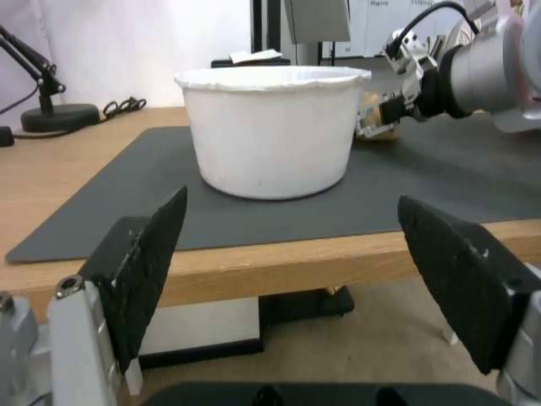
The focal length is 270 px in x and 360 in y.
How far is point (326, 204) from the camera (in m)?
0.303
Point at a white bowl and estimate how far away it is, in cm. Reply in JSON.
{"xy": [273, 127], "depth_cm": 26.4}
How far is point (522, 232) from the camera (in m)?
0.261
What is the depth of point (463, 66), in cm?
32.1
